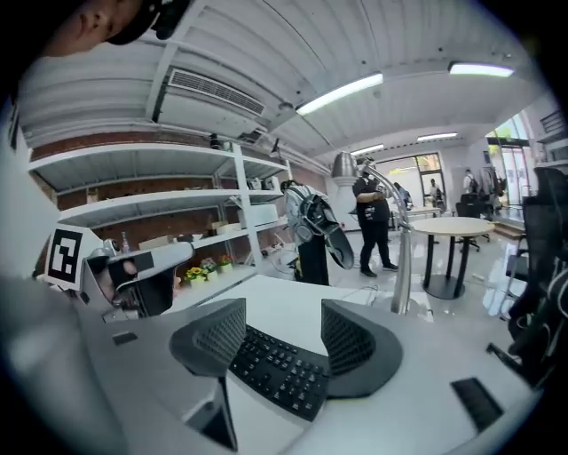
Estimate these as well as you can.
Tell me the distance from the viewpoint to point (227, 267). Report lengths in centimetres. around 146.1 cm
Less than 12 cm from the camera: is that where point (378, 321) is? yes
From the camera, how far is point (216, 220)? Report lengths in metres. around 1.790 m
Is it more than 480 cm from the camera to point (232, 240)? no
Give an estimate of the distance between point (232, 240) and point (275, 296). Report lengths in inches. around 63.3 in
